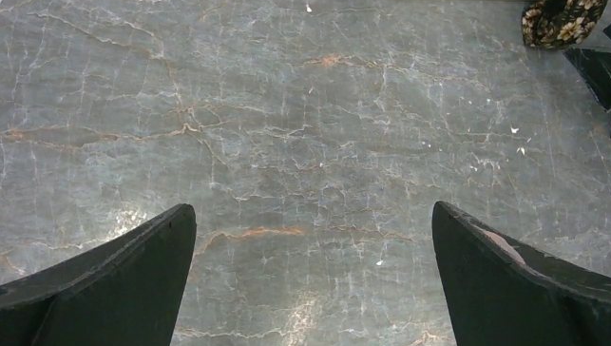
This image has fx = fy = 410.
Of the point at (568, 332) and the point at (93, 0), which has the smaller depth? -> the point at (568, 332)
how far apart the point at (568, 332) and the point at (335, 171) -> 31.9 centimeters
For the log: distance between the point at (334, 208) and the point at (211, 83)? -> 15.8 centimeters
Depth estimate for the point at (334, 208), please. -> 38.0 centimeters
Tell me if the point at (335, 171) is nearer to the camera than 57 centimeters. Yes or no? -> yes
